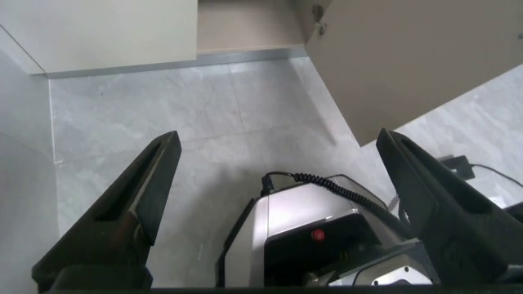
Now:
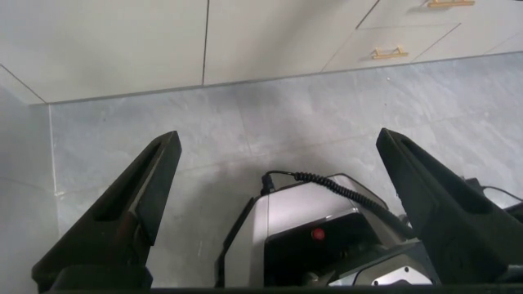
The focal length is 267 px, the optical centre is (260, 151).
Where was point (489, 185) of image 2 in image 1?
[478, 163]
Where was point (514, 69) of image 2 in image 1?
hidden
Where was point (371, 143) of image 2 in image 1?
hidden
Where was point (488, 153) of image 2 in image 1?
[477, 133]
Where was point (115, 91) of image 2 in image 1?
[112, 63]
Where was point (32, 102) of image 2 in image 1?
[33, 72]
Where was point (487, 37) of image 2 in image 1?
hidden
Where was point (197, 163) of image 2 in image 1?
[191, 136]
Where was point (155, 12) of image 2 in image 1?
out of view
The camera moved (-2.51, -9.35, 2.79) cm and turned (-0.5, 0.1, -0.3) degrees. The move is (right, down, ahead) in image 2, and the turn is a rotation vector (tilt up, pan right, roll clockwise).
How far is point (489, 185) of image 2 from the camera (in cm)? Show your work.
In image 1: (478, 163)
Lens distortion: small
With the camera's turn undone = (478, 163) rotated by (0.5, -0.1, 0.3) degrees = (477, 162)
Parallax in y = 162 - 185 = -23 px
Pixels from centre = 162 - 151 = 11 px
Depth = (focal length * move down - pixels from centre * move ahead) / parallax = (267 * (-9.35) - 11 * 2.79) / (-23) = (-2496.45 - 30.69) / (-23) = -2527.14 / (-23) = 109.9 cm
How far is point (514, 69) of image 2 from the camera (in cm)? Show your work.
In image 1: hidden, so can't triangulate
Depth: about 135.0 cm
